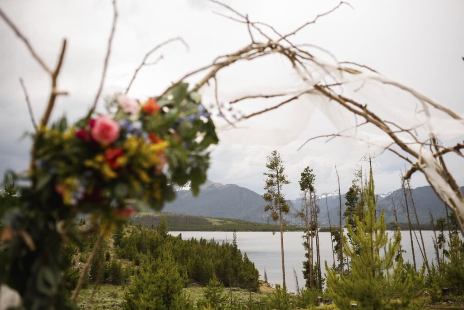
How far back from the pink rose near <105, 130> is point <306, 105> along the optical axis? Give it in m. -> 0.214
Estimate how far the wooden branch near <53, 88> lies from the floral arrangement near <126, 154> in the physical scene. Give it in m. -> 0.256
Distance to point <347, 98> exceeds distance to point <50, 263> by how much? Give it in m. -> 0.186
